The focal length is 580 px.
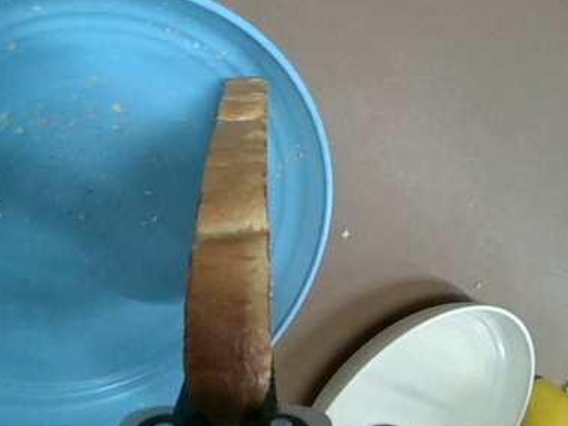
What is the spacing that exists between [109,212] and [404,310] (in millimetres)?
210

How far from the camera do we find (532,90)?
34.9 cm

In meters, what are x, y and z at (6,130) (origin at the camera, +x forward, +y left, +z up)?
(0.204, 0.100, 0.030)

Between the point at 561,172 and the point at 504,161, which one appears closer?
the point at 504,161

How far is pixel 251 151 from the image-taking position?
6.44 inches

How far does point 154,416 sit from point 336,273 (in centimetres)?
20.9

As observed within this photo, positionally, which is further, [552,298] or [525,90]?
[552,298]

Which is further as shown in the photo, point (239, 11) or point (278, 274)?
point (278, 274)

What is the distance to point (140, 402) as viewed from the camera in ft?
0.884

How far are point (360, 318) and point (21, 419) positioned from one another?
0.190m

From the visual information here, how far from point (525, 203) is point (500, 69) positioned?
0.105 metres

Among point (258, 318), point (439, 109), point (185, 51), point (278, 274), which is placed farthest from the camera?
point (439, 109)

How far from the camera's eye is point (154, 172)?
9.39 inches

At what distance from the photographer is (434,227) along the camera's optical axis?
354 mm

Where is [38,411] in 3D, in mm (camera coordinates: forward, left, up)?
(249, 105, -84)

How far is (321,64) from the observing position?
26.7 centimetres

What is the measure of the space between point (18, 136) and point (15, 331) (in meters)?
0.082

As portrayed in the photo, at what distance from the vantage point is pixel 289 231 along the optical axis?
275 millimetres

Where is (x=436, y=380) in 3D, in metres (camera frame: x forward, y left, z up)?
(0.413, -0.105, -0.115)

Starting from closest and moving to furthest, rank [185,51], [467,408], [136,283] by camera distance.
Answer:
[185,51]
[136,283]
[467,408]

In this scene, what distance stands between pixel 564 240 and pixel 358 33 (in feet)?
0.850

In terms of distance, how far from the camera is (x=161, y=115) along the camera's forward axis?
23.0cm

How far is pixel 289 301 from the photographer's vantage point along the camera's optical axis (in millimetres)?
280
